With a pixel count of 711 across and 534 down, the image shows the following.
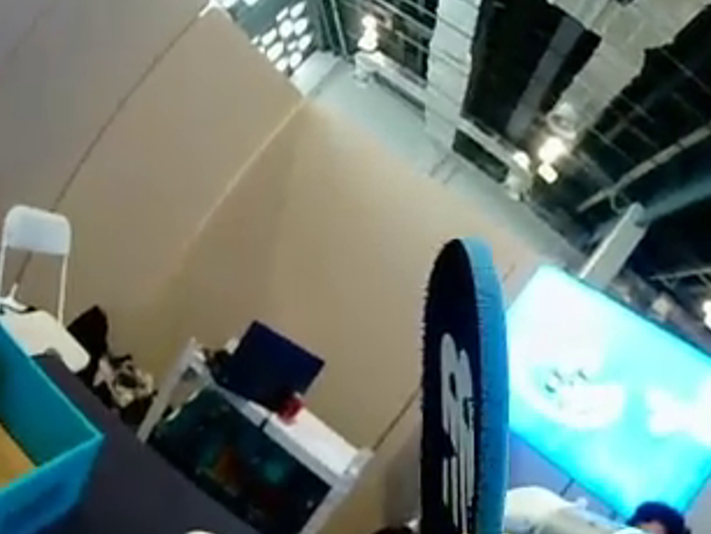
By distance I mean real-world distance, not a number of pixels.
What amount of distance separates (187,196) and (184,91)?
0.54 m

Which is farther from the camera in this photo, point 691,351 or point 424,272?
point 424,272

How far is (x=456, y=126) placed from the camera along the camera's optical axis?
287.26 inches

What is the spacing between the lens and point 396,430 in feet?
6.91

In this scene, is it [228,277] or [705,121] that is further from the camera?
[705,121]

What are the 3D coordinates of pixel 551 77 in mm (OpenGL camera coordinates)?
(2185, 2364, -5289)

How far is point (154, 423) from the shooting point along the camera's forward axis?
1.77 meters

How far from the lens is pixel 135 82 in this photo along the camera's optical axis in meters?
2.07

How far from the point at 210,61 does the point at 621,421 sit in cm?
241.1

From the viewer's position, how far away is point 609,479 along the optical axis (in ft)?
4.55

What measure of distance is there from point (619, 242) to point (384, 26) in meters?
4.58

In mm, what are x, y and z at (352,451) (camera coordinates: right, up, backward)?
(-34, -729, -1879)

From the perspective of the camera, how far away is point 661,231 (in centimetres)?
588.3

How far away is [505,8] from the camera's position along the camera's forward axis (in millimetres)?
4873

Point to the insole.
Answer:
(465,386)

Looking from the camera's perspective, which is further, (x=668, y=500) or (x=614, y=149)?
(x=614, y=149)

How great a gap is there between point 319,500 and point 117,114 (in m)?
1.91

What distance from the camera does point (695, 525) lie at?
161.6 cm
